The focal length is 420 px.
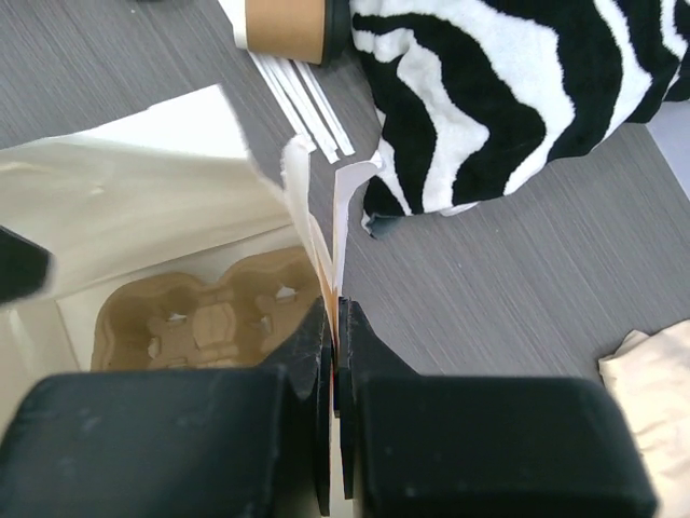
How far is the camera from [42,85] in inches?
16.09

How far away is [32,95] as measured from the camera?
0.41 meters

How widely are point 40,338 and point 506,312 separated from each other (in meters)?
0.48

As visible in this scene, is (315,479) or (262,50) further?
(262,50)

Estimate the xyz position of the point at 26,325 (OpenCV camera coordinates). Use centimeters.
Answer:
(-27.9, 5.8, 36.4)

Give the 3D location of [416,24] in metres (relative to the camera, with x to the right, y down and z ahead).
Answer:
(0.062, -0.206, 0.369)

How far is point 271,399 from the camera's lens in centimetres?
3.9

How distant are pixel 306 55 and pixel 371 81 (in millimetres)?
70

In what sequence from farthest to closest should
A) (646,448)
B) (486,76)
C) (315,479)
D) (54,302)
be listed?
(646,448) → (54,302) → (486,76) → (315,479)

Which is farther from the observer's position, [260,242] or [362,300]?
[362,300]

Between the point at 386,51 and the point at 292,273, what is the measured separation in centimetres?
22.8

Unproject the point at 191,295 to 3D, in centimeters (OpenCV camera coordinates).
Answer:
(-13.6, 3.2, 37.0)

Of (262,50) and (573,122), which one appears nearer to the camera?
(573,122)

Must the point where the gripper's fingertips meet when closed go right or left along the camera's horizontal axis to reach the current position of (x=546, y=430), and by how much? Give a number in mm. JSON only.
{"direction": "right", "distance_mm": 18}

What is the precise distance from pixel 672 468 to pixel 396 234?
430 millimetres

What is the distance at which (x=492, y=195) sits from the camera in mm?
414

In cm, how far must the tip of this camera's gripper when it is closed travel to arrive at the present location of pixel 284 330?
24.7

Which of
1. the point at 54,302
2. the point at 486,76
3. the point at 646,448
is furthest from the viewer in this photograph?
the point at 646,448

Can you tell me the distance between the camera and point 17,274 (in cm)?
10.1

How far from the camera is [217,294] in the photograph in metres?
0.36

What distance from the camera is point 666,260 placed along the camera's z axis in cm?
54.7

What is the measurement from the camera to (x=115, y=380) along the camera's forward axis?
0.113 ft

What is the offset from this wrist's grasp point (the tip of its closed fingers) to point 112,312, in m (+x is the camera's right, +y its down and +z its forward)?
(-0.201, 0.029, 0.216)

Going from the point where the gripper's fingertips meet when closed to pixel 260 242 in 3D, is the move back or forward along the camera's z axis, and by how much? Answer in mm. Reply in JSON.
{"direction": "forward", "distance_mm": 264}

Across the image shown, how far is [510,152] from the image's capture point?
1.282ft

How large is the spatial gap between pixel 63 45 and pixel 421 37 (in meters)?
0.35

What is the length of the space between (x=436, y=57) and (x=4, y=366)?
1.495 feet
